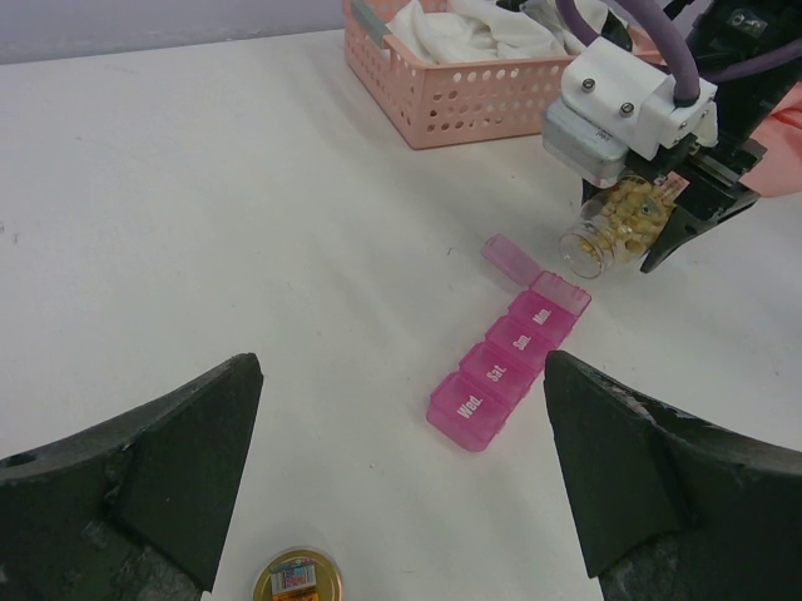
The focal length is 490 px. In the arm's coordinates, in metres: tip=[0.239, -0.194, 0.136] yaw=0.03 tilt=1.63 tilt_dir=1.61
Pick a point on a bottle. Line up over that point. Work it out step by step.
Bottle: pixel (622, 219)
Spot straight below the gripper: (371, 510)
Error right in the picture ≈ 0.145 m
Error up in the picture ≈ 0.156 m
Picture right, in the arm's axes = (cos(yaw), sin(yaw)) = (cos(0.03), sin(0.03)) = (1.000, 0.030)
Picture up, in the arm's axes = (-sin(yaw), cos(yaw)) = (-0.030, 1.000)
Move = error right × picture right + error up × picture up = 0.145 × (1.000, 0.030) + 0.156 × (-0.030, 1.000) = (0.140, 0.160) m
New position = tip + move = (0.239, -0.194) + (0.140, 0.160) = (0.379, -0.034) m
Length of the move = √(0.140² + 0.160²) = 0.213 m
Lined up to begin with (within 0.02 m)? 0.213 ≥ 0.02, so no
